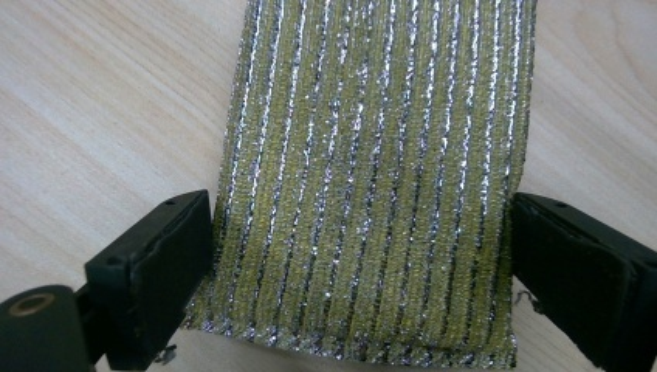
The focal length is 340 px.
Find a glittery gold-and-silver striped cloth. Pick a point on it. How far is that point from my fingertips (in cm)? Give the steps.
Where the fingertips would meet: pixel (354, 205), depth ≈ 11.2 cm
Glittery gold-and-silver striped cloth: pixel (377, 135), depth ≈ 9.2 cm
Forward = object depth - fingertip depth = 9.2 - 11.2 = -2.0 cm
Right of the fingertips ≈ 0.5 cm
Down from the fingertips ≈ -2.0 cm
Total distance = sqrt(forward^2 + right^2 + down^2) = sqrt((-2.0)^2 + 0.5^2 + (-2.0)^2) = 2.9 cm
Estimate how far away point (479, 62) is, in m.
0.09
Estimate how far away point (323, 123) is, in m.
0.09
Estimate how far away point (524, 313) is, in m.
0.11
